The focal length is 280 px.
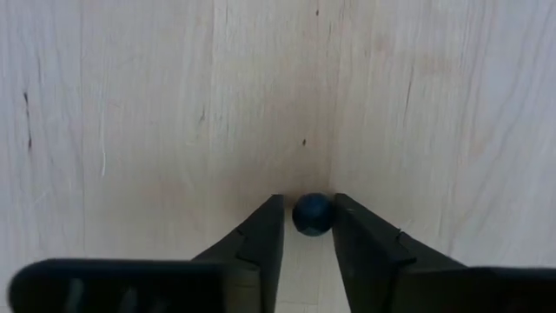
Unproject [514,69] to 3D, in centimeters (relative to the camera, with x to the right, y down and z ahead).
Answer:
(7.9, -3.0, 9.4)

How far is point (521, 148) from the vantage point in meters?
0.097

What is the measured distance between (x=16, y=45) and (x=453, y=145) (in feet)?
0.473

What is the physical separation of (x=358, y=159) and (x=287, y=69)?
38 millimetres

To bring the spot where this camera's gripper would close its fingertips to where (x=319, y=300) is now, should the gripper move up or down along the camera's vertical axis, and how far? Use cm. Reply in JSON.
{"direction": "down", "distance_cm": 3.1}

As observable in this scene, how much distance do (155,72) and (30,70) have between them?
1.51 inches

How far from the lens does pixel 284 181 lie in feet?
0.311

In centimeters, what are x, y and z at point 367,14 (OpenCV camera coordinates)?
(2.8, -4.6, 8.9)

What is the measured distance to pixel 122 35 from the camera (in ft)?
0.284

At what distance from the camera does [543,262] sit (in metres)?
0.103

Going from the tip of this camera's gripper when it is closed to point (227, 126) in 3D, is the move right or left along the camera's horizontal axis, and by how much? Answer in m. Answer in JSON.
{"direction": "left", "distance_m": 0.028}

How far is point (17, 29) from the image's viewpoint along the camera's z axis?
0.279 ft

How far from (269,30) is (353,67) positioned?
0.096 feet

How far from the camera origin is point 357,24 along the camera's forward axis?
0.090m

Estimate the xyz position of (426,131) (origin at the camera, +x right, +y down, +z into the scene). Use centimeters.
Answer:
(5.0, -0.9, 9.5)

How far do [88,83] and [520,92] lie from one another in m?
0.143

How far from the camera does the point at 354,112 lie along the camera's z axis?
9.3 cm

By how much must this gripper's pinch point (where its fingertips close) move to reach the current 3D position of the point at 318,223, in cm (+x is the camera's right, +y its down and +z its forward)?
(0.2, 0.2, -1.8)

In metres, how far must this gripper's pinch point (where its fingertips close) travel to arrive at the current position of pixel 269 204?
0.021

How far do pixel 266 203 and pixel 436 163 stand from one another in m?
0.060

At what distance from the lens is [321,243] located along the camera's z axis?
0.096 metres

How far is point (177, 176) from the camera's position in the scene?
9.3cm
